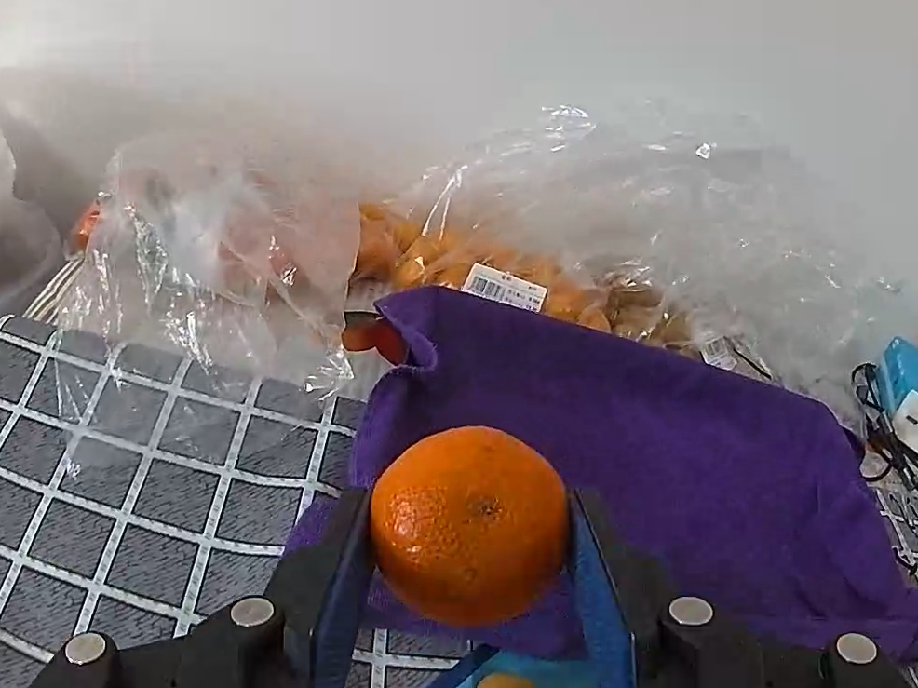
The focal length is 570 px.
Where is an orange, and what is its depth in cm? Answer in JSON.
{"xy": [470, 532], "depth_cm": 10.0}
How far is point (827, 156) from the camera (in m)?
0.444
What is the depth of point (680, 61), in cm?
40.1
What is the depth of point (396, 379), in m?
0.288
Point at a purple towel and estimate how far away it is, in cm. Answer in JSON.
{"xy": [729, 477], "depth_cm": 34.9}
